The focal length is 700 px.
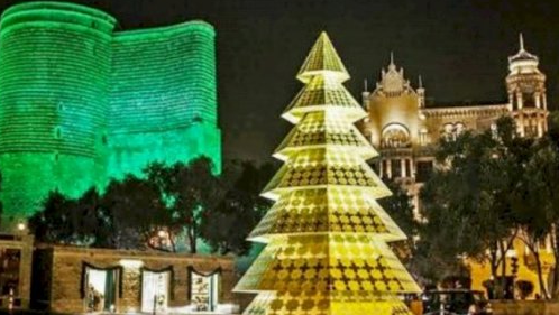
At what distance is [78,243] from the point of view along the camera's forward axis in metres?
47.3

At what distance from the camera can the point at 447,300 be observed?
27.1 metres

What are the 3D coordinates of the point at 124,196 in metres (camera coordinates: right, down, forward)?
(-10.22, 2.58, 45.67)

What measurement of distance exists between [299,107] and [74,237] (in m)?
35.6

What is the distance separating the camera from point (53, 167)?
59285 millimetres

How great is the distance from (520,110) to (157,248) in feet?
133

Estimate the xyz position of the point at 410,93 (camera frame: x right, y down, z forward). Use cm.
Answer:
(1369, -669, 7340)

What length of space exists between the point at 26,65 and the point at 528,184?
4800cm

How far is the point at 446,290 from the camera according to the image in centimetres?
2734

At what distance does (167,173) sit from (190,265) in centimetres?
1045

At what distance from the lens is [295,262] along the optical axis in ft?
46.6

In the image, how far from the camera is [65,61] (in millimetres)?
61781

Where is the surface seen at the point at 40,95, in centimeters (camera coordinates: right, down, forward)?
(-2067, -535, 6018)

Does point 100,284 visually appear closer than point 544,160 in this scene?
No

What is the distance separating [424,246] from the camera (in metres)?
40.0

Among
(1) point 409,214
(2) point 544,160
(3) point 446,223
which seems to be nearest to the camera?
(2) point 544,160

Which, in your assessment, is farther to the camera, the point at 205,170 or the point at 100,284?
the point at 205,170

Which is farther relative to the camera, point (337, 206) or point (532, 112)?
point (532, 112)

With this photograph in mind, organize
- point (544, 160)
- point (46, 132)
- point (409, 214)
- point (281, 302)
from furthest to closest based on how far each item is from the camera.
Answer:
point (46, 132), point (409, 214), point (544, 160), point (281, 302)

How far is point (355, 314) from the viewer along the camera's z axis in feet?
44.5

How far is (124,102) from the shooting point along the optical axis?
65817 millimetres

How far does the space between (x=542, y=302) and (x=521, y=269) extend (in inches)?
1487

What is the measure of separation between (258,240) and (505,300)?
12.1 m
